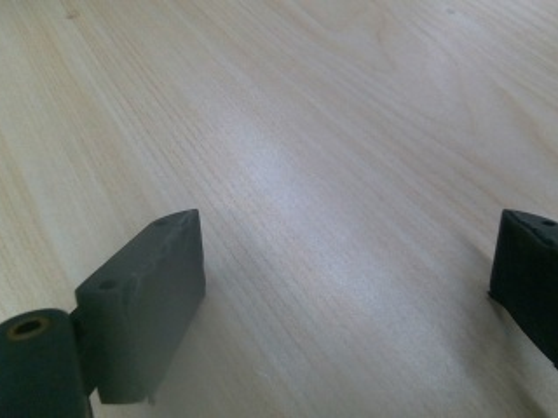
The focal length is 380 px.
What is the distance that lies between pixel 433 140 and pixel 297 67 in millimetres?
59

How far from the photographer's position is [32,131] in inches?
5.46

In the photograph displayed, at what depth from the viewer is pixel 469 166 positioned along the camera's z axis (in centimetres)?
11.7

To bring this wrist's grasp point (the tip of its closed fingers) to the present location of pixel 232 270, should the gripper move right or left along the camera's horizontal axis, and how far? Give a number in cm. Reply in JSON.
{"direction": "left", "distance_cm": 3.2}

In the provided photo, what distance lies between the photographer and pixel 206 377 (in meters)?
0.094

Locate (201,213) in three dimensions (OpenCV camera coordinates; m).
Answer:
(-0.023, 0.001, 0.117)

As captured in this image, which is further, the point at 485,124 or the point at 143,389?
the point at 485,124

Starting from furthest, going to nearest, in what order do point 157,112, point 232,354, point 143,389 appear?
point 157,112 → point 232,354 → point 143,389

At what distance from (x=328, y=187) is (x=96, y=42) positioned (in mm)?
116

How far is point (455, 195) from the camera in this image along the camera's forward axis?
11.2cm

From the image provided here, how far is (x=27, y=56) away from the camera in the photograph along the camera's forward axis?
0.159 metres

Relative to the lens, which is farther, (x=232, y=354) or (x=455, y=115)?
(x=455, y=115)

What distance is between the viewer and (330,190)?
11.7cm

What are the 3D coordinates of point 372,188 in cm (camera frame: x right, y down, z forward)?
(2.9, -0.6, 11.6)

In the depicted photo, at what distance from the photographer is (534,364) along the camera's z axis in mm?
88

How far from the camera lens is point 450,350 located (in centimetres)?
9.1

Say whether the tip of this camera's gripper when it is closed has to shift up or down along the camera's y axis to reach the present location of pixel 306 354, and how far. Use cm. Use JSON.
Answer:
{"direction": "down", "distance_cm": 3.0}

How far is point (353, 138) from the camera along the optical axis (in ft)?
0.414

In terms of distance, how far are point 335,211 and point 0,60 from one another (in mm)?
146

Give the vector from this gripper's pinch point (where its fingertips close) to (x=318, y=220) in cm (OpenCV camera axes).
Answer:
(-0.8, -0.3, 0.2)

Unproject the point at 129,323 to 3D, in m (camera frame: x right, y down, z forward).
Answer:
(-0.023, 0.018, 0.061)

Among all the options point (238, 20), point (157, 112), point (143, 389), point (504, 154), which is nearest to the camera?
point (143, 389)

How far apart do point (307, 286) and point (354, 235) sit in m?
0.020

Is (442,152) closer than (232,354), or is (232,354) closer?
(232,354)

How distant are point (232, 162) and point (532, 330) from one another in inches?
3.69

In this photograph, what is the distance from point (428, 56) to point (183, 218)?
0.116m

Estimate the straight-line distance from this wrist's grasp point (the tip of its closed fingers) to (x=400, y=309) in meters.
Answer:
0.027
